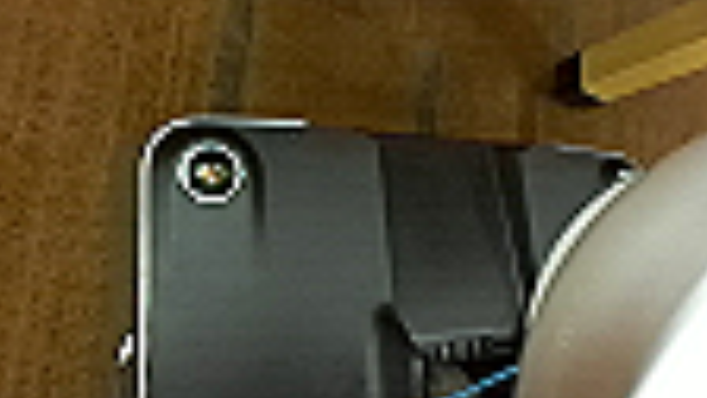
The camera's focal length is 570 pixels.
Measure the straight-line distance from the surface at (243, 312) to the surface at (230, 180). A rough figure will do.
Approximately 12 cm.
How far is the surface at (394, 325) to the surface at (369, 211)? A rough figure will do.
Approximately 11 cm.
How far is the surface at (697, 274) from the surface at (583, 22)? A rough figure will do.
Approximately 112 cm.
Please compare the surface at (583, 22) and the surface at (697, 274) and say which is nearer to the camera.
The surface at (697, 274).
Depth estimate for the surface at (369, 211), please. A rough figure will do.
Approximately 56 cm.
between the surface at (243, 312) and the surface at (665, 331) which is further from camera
The surface at (243, 312).
